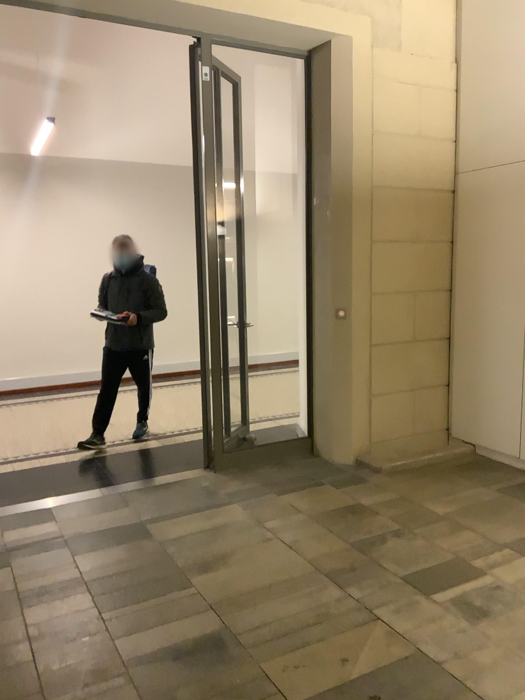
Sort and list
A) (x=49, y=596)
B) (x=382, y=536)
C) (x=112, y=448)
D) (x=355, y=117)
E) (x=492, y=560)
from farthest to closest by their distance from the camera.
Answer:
(x=112, y=448), (x=355, y=117), (x=382, y=536), (x=492, y=560), (x=49, y=596)

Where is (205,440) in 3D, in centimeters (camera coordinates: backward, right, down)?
(-441, -43, 74)

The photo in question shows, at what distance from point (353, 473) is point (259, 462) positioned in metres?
0.73

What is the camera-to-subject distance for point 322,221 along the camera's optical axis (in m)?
4.41

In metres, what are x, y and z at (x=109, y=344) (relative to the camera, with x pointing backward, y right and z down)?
(-4.81, -1.26, 0.02)

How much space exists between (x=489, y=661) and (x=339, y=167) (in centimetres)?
323

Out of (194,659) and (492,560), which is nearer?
(194,659)

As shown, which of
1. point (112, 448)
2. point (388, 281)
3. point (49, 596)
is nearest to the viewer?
point (49, 596)

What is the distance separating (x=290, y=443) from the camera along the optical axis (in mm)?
4977

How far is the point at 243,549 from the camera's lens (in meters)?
3.18

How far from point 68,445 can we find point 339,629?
3.14 metres

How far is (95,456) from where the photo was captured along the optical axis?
15.3 ft

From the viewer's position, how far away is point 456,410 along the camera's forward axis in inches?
191

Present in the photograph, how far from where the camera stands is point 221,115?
4707mm

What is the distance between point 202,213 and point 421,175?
175 cm

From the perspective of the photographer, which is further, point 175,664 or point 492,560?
point 492,560

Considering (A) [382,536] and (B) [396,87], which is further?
(B) [396,87]

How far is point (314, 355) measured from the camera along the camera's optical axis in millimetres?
4676

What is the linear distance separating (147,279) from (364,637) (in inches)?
134

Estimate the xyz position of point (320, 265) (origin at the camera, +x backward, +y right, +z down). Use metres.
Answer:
(-4.49, 0.45, -0.59)

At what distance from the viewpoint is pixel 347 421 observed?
14.5ft

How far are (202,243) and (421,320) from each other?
1.87 m

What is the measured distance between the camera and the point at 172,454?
473 cm
